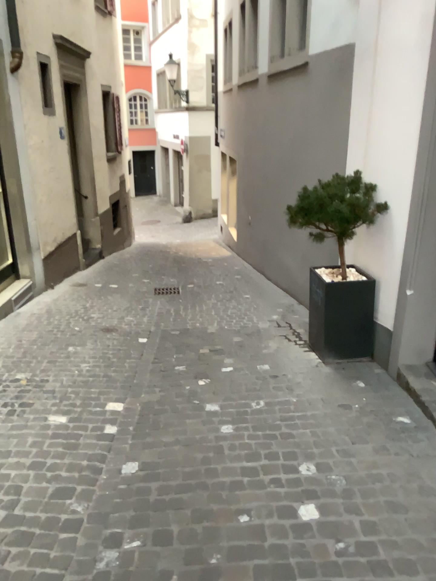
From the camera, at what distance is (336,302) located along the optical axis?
3.84 m

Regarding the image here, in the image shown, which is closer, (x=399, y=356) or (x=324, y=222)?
(x=399, y=356)

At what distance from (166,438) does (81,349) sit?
1779mm

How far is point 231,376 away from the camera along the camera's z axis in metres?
3.77

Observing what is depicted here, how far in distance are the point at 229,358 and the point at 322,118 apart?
2633 millimetres

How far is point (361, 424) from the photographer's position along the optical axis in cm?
293

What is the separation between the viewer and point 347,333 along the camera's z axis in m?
3.94

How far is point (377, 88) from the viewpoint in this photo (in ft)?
12.3

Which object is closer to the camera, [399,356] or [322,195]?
[399,356]

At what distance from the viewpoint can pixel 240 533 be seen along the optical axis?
207 cm

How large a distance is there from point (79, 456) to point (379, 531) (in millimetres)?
1590

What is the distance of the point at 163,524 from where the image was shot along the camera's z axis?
2152 mm

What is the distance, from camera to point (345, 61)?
4348 millimetres

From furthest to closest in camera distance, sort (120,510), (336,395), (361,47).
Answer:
1. (361,47)
2. (336,395)
3. (120,510)

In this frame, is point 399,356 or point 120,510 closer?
point 120,510

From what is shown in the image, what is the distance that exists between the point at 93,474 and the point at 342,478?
1.29 meters

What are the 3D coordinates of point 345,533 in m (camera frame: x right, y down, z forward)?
(0.54, 1.04, 2.05)

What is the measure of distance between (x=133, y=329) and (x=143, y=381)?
4.36 feet

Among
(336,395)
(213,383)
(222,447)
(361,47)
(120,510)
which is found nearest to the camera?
(120,510)

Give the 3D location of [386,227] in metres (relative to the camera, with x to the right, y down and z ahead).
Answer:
(1.26, -0.46, 3.61)

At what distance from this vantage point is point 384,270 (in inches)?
145

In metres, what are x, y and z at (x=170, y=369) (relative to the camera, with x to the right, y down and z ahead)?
(-0.40, 0.67, 3.94)

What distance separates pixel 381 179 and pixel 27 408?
306cm
